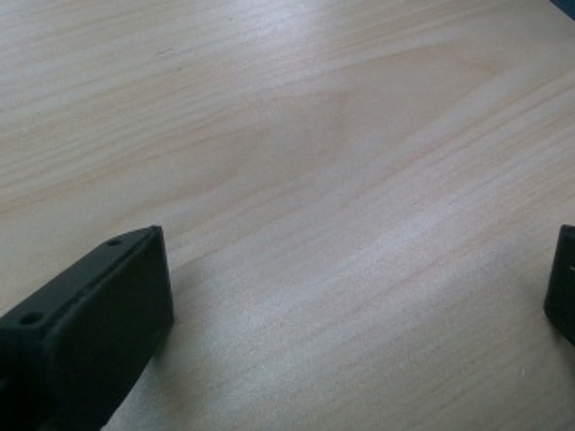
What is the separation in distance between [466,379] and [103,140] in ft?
0.408

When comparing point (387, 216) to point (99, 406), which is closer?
point (99, 406)

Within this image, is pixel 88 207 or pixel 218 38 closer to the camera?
pixel 88 207

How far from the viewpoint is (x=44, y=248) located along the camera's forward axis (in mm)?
112

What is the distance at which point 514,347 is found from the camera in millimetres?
90

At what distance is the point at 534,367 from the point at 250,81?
0.119 metres

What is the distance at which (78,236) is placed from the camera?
0.113 meters

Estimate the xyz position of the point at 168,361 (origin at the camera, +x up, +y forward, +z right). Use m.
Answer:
(-0.035, 0.095, -0.028)

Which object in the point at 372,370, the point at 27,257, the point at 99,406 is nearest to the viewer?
the point at 99,406

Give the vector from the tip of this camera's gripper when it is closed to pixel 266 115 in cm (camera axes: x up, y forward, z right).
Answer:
(4.0, 1.6, -2.5)

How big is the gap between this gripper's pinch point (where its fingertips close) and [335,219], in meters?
0.009

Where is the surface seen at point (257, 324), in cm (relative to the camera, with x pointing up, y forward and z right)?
(-2.7, 9.8, -0.7)

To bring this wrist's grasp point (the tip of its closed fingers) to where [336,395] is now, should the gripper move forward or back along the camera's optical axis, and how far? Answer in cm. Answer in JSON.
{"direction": "back", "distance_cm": 2.4}

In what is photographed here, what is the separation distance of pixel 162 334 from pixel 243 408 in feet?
0.082

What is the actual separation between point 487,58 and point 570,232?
0.289 feet

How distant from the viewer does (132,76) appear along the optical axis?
14.1 centimetres

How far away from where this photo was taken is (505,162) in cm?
11.3

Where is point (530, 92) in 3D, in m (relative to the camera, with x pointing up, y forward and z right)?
(0.042, 0.125, 0.082)

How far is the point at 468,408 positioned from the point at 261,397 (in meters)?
0.047

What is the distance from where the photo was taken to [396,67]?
13.4 cm

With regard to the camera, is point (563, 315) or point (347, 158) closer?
point (563, 315)

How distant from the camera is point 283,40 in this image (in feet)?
0.472

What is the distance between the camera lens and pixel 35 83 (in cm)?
14.2

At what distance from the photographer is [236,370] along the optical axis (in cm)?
9.3

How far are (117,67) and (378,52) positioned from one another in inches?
3.67

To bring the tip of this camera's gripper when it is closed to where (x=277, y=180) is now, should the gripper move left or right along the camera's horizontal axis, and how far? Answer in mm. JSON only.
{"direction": "left", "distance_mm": 21}

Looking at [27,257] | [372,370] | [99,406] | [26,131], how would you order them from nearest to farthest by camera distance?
[99,406] → [372,370] → [27,257] → [26,131]
